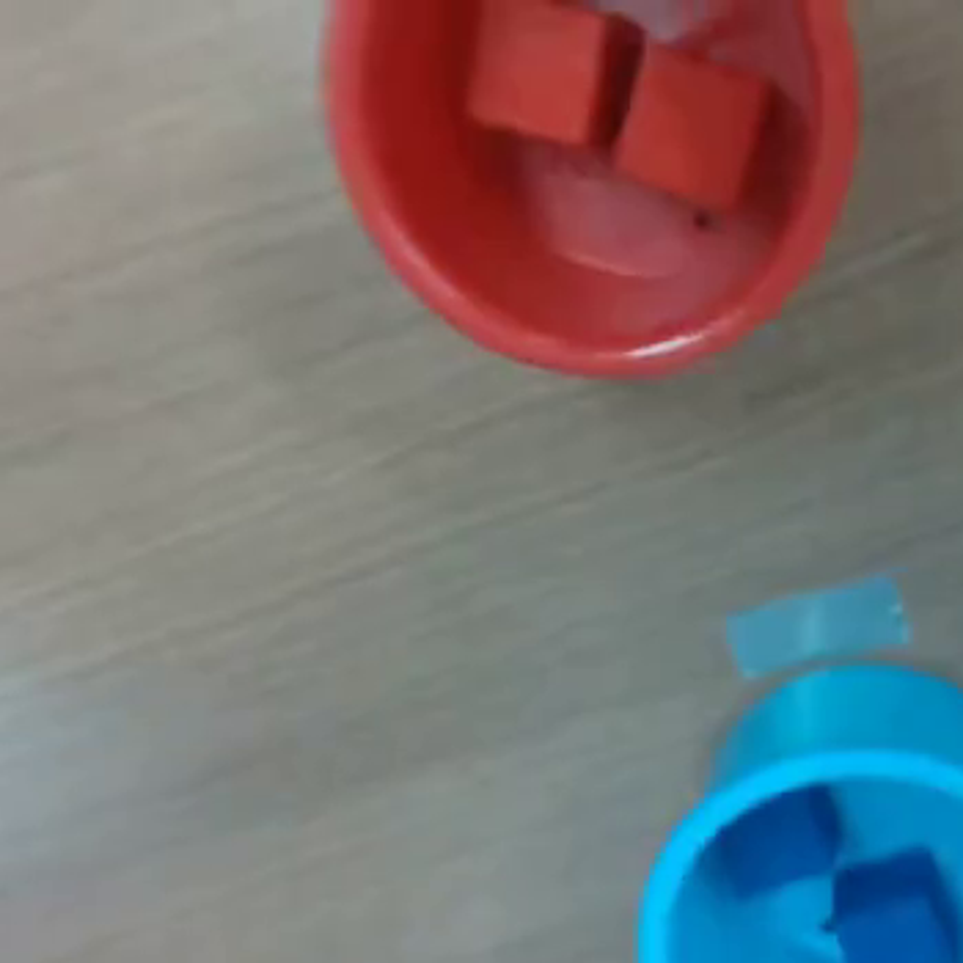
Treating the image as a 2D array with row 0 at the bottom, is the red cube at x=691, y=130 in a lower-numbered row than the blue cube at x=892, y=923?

no

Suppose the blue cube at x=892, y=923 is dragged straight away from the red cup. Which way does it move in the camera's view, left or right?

right

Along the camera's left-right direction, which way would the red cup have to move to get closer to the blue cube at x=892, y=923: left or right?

right

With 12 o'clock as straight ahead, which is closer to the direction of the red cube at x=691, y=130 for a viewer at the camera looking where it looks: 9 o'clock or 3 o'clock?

3 o'clock

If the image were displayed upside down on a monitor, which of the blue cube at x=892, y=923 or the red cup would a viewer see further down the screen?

the red cup

